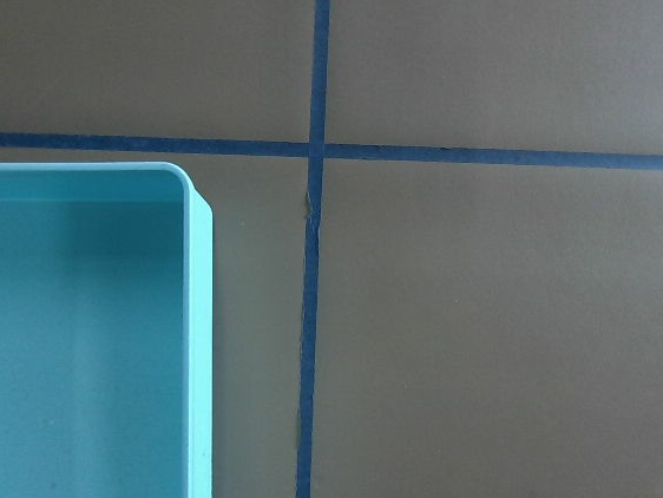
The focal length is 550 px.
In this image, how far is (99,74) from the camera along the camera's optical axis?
0.380 meters

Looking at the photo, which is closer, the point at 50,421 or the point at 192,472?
the point at 192,472

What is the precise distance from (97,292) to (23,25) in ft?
0.637

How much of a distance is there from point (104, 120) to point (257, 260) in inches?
5.70

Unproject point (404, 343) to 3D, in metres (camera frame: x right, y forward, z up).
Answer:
(0.051, 0.385, -0.067)

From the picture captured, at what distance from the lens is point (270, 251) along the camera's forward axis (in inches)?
15.06

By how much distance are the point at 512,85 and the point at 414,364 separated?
8.20 inches

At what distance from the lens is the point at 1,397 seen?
0.371 m

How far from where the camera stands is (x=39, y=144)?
1.243 ft

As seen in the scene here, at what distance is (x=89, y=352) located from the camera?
37.3cm

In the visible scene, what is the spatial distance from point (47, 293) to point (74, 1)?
205 millimetres

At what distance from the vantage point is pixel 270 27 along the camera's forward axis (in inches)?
15.11

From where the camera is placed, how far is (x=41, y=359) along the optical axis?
37.2 centimetres

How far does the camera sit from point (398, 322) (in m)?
0.385

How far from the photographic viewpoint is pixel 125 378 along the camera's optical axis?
0.374m

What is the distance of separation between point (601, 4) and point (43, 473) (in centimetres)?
51.1

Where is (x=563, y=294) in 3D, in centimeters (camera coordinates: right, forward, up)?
(16.4, 38.8, -3.2)

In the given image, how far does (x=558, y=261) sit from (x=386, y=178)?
135 millimetres

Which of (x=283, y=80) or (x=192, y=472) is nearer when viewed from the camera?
(x=192, y=472)

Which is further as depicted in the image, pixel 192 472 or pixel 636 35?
pixel 636 35

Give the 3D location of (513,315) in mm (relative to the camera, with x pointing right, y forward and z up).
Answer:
(129, 387, -47)
